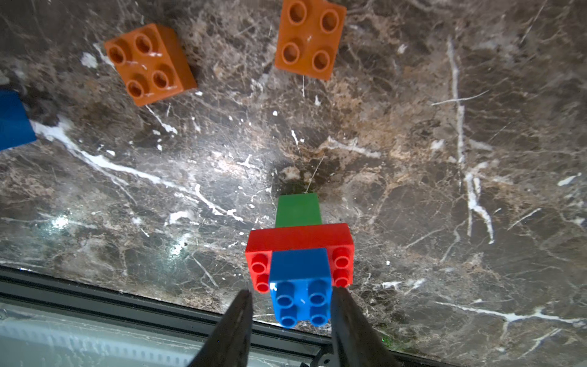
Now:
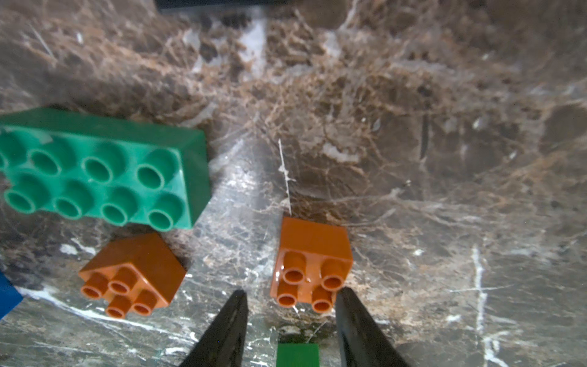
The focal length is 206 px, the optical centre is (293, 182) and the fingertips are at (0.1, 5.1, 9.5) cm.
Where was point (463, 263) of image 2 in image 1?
[440, 62]
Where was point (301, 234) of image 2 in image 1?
out of view
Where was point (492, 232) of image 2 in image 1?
[462, 21]
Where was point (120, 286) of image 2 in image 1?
[143, 45]
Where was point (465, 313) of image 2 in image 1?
[447, 136]
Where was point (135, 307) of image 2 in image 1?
[154, 76]
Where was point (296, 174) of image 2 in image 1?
out of view
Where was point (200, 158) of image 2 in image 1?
out of view
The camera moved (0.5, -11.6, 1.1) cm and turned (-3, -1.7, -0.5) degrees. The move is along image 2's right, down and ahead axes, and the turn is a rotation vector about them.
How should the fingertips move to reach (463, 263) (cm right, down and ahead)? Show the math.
In image 1: (440, 62)
Lens distortion: small
Without the rotation = (440, 62) rotated by (3, 1.7, 0.5) degrees = (456, 46)
Parallax in y = 46 − 263 = -217 px
Pixels from centre = 46 − 182 = -136 px
Depth = (focal length × move down − pixels from centre × move ahead) ÷ parallax = (206 × (-11.6) − (-136) × 1.1) ÷ (-217) = (-2389.6 − (-149.6)) ÷ (-217) = -2240 ÷ (-217) = 10.3 cm
Right of the camera ≈ 8.6 cm
Down from the camera ≈ 3.8 cm
Offset = (right, down, depth) − fingertips = (8.6, 3.8, 10.3) − (0.1, 5.1, 9.5) = (8.5, -1.3, 0.8) cm
Between the fingers? no
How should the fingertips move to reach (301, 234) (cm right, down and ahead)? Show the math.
In image 1: out of view, so can't triangulate
Depth by eye ≈ 9.1 cm
Right of the camera ≈ 0.4 cm
Down from the camera ≈ 2.1 cm
Offset = (right, down, depth) − fingertips = (0.4, 2.1, 9.1) − (0.1, 5.1, 9.5) = (0.3, -3.0, -0.4) cm
Between the fingers? no
